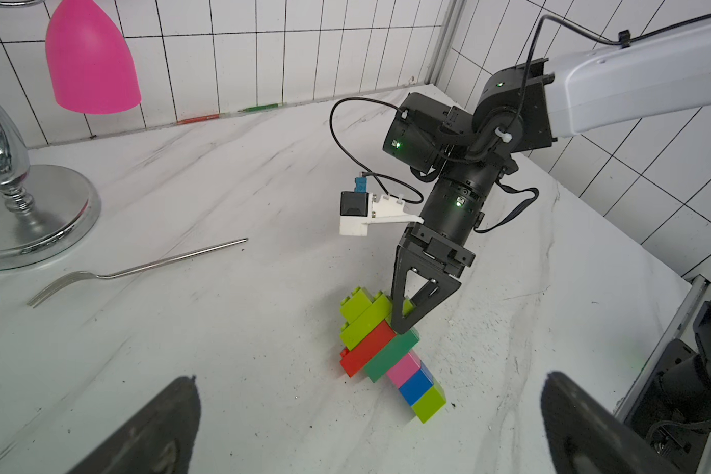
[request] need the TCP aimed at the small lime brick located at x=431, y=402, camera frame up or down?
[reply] down
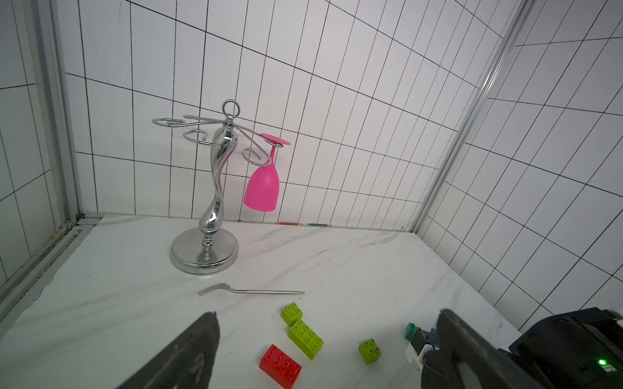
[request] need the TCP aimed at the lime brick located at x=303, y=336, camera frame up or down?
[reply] down
